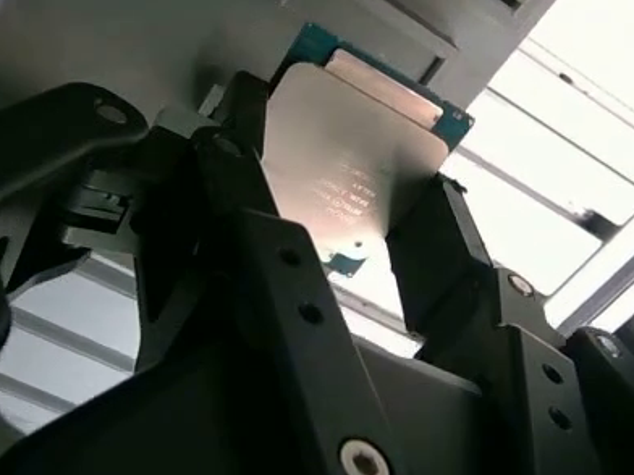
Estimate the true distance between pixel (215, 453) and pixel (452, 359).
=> 2.2 inches.
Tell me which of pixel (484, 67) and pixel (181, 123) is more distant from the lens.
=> Pixel (484, 67).
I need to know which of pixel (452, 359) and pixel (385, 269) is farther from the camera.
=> Pixel (385, 269).
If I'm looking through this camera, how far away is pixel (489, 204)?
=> 9.3 inches.
